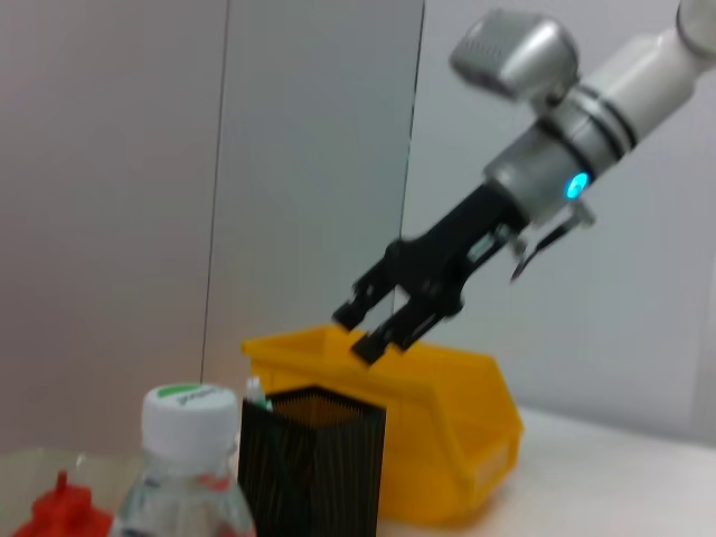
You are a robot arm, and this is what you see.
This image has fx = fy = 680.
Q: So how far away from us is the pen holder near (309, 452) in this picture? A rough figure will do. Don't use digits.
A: Four hundred twenty-two millimetres.
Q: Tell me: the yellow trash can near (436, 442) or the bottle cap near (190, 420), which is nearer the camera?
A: The bottle cap.
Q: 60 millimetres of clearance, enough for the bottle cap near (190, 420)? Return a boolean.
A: True
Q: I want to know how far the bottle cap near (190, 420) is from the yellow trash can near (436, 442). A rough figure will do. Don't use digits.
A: Three hundred nineteen millimetres.
